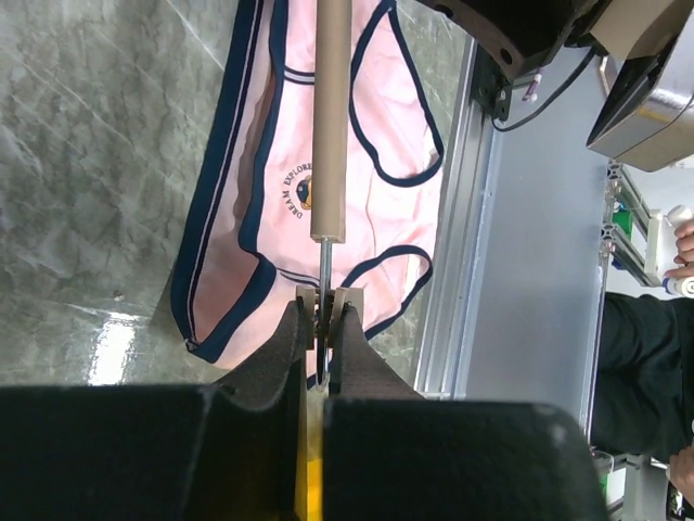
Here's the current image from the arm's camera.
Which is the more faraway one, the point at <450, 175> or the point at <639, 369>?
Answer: the point at <639, 369>
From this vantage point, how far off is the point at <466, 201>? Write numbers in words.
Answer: forty-four centimetres
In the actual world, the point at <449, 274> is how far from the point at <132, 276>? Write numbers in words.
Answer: thirty centimetres
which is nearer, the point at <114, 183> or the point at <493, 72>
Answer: the point at <114, 183>
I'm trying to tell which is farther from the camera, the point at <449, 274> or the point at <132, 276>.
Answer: the point at <449, 274>
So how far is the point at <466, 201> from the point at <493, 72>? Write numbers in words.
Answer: fifteen centimetres
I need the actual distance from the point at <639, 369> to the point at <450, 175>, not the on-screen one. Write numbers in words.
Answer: seventy-five centimetres
